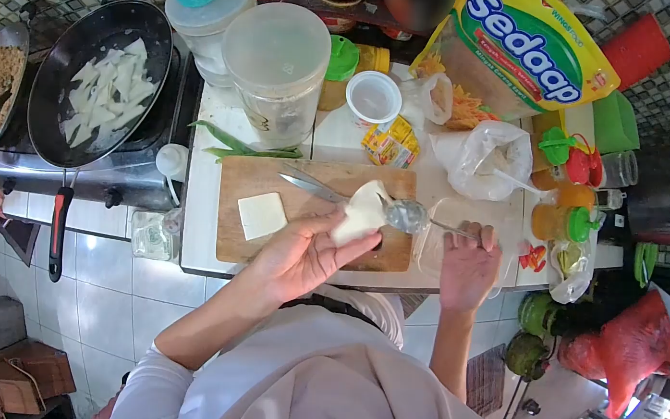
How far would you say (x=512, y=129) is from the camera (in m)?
0.352

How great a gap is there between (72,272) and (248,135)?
155.0 cm

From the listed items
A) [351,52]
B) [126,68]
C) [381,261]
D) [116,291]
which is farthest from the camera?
[116,291]

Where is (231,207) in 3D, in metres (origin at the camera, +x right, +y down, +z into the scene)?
(-0.126, -0.002, 0.346)

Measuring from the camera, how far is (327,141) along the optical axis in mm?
427

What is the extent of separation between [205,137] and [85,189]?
362mm

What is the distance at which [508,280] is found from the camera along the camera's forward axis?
0.470 m

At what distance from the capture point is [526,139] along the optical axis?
14.05 inches

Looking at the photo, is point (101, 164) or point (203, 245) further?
point (101, 164)

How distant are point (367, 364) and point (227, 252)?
218 mm

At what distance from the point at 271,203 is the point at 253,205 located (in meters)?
0.022

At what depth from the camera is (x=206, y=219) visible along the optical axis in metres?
0.402

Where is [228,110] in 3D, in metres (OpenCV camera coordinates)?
(-0.158, -0.152, 0.410)

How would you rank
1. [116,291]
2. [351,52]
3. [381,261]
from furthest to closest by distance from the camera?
1. [116,291]
2. [381,261]
3. [351,52]

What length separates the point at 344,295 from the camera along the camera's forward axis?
1.335 feet

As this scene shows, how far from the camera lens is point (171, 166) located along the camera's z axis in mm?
397

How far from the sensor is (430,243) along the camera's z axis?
1.449ft

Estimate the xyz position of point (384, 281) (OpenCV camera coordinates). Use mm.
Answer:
(77, 109, 441)

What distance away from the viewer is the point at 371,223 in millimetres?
254

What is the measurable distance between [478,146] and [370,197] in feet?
0.672

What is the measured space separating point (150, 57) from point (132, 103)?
0.099m

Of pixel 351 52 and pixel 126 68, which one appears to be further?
pixel 126 68
